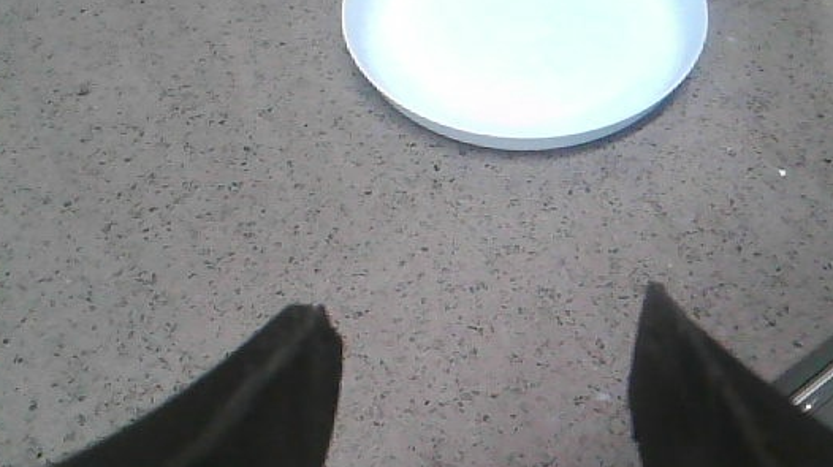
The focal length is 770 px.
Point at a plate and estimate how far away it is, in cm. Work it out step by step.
Position in the image: (521, 21)
Edge pixels: (342, 23), (707, 23)
Span in the image = 707 - 342 = 365 px
Physical span ≈ 17.9 cm
Distance from the camera = focal length * physical span / span in the image = 770 * 17.9 / 365 = 37.8 cm
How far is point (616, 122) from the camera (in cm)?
34.5
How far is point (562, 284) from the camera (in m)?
0.314
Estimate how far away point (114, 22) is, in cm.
42.0
